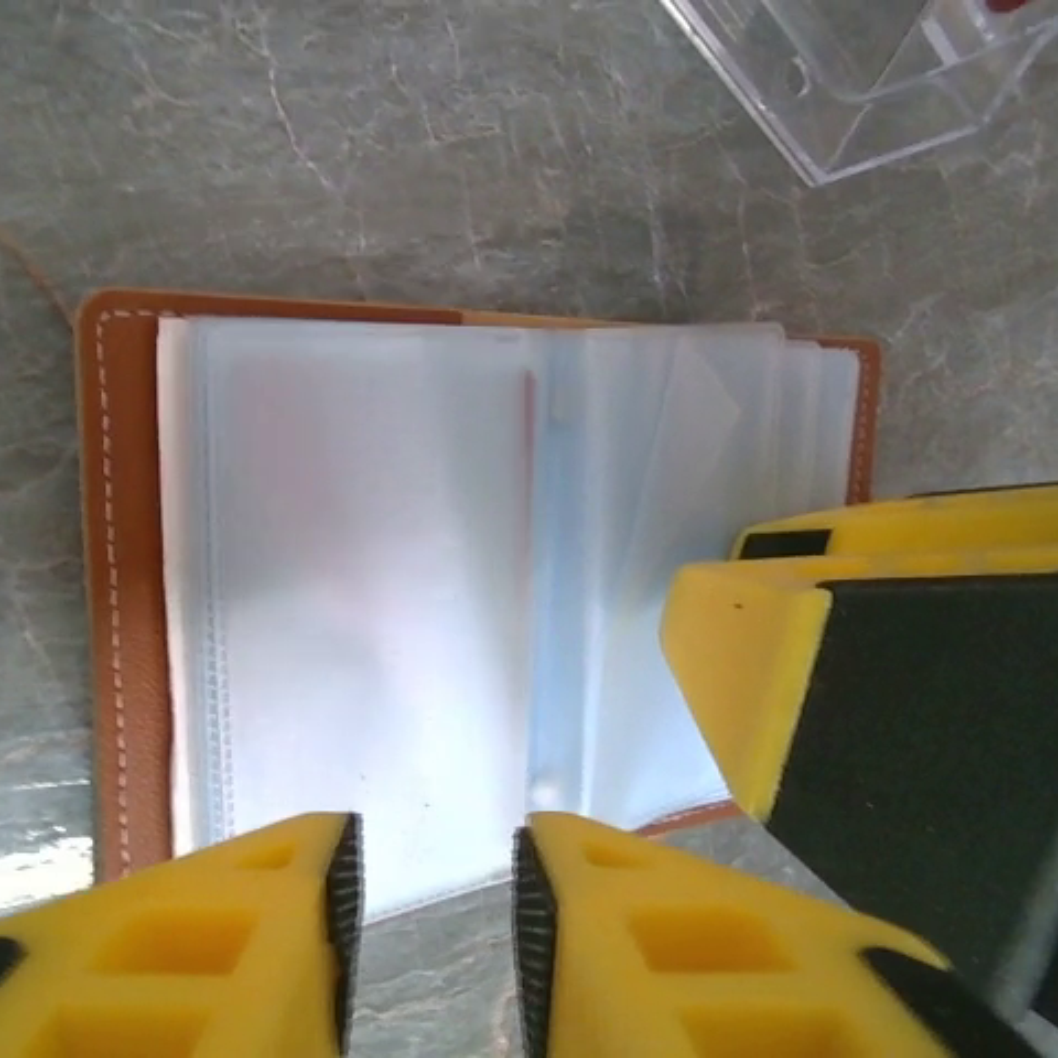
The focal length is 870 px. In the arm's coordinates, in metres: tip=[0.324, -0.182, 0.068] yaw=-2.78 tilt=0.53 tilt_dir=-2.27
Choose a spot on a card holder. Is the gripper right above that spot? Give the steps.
Card holder: pixel (128, 664)
Where the gripper would land: (301, 702)
Offset right in the picture ≈ -0.024 m
Offset up in the picture ≈ 0.009 m
Picture right, in the arm's axes = (cos(yaw), sin(yaw)) = (cos(-2.78), sin(-2.78)) = (-0.935, -0.354)
Picture up, in the arm's axes = (-sin(yaw), cos(yaw)) = (0.354, -0.935)
Move = offset right × picture right + offset up × picture up = -0.024 × (-0.935, -0.354) + 0.009 × (0.354, -0.935) = (0.026, 0.000) m
Goal = tip + move = (0.324, -0.182) + (0.026, 0.000) = (0.350, -0.182) m
Distance to move = √(0.026² + 0.000²) = 0.026 m
Lined up (within 0.02 m)? 0.026 ≥ 0.02, so no
